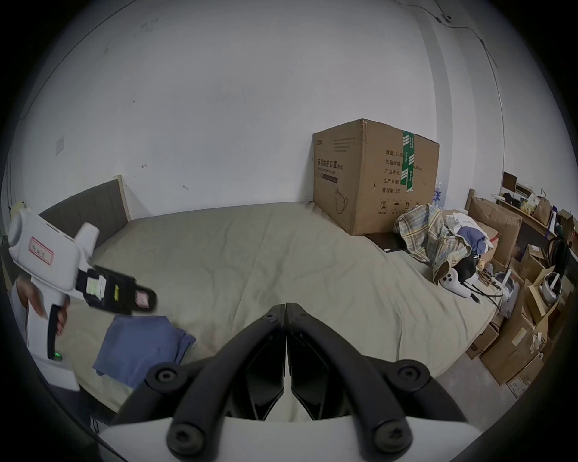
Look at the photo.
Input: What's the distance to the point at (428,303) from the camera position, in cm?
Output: 33.9 cm.
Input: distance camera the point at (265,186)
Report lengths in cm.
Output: 116.7 cm.
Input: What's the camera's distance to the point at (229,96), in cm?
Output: 84.9 cm.
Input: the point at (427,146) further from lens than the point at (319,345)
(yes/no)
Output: Yes.
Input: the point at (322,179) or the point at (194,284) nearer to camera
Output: The point at (194,284).
